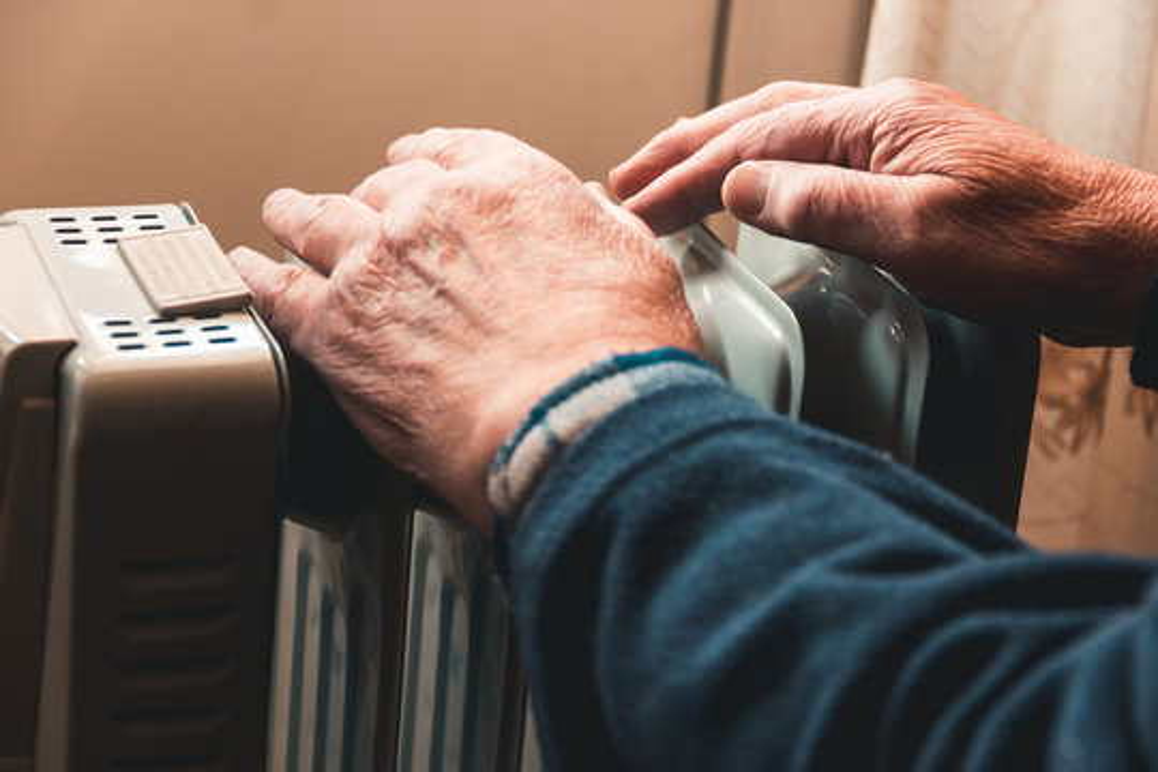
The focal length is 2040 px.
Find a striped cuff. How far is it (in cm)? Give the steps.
Position in the image: (582, 419)
Edge pixels: (487, 487), (680, 350)
Apparent span = √((680 − 487)² + (487 − 350)²) = 237 px
Physical span ≈ 7.7 cm
Depth = focal length × physical span ÷ apparent span = 2040 × 7.7 ÷ 237 = 66.3 cm
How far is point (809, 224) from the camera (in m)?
0.853
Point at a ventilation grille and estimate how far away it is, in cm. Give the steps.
Position in the image: (168, 333)
Edge pixels: (101, 333), (232, 331)
Apparent span = √((232 − 101)² + (333 − 331)²) = 131 px
Physical span ≈ 4.9 cm
Depth = focal length × physical span ÷ apparent span = 2040 × 4.9 ÷ 131 = 76.3 cm
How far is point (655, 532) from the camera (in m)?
0.630
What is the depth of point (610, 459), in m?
0.640
